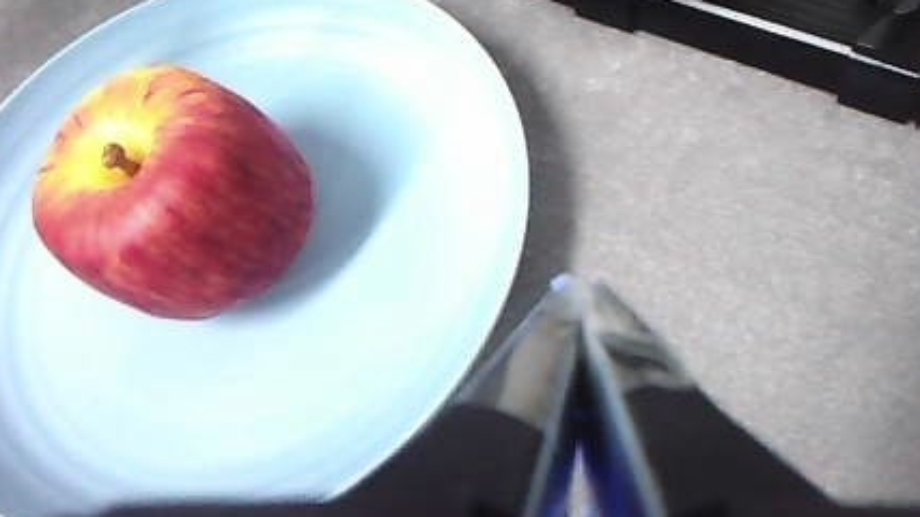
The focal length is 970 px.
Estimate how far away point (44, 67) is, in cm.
34.5
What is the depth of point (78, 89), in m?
0.35
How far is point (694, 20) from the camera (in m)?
0.33
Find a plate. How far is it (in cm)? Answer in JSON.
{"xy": [63, 403], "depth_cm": 30.0}
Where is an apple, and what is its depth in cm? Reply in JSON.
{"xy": [173, 199], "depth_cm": 26.1}
